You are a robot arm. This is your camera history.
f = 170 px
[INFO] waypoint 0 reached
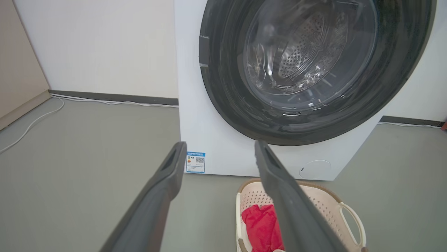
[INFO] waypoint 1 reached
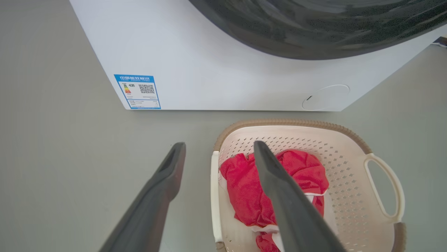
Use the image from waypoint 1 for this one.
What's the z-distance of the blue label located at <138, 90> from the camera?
Roughly 0.326 m.

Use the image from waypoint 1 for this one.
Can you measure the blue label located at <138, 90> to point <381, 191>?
Roughly 0.612 m.

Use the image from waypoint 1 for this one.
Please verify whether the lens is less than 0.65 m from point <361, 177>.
Yes.

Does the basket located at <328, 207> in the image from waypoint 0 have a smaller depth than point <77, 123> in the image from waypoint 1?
No.

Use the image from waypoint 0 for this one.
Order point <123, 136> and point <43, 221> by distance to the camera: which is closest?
Point <43, 221>.

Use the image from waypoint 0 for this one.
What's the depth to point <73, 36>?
Roughly 0.798 m.

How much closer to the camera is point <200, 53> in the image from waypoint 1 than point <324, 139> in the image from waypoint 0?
0.225 m.

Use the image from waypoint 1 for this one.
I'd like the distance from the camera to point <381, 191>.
Roughly 0.409 m.

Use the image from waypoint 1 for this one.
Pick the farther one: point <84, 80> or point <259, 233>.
Point <84, 80>.

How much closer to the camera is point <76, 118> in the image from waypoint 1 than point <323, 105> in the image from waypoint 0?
0.068 m.

